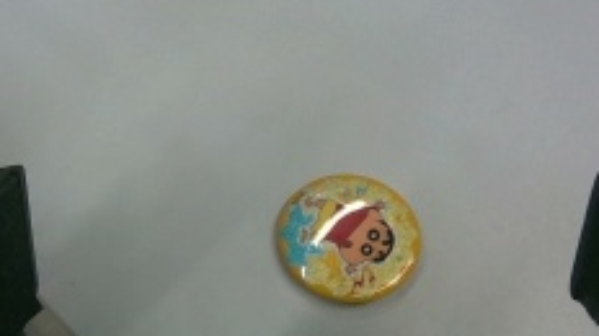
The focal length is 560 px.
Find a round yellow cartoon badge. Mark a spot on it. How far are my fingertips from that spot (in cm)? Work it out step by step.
Where the fingertips would meet: pixel (301, 200), depth ~ 11.2 cm
Round yellow cartoon badge: pixel (347, 223), depth ~ 17.5 cm
Forward = object depth - fingertip depth = 17.5 - 11.2 = 6.3 cm
Right of the fingertips ~ 2.0 cm
Down from the fingertips ~ 1.1 cm
Distance = sqrt(forward**2 + right**2 + down**2) = sqrt(6.3**2 + 2.0**2 + 1.1**2) = 6.7 cm
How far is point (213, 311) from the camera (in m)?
0.17
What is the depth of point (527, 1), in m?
0.23
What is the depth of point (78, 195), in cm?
18.7
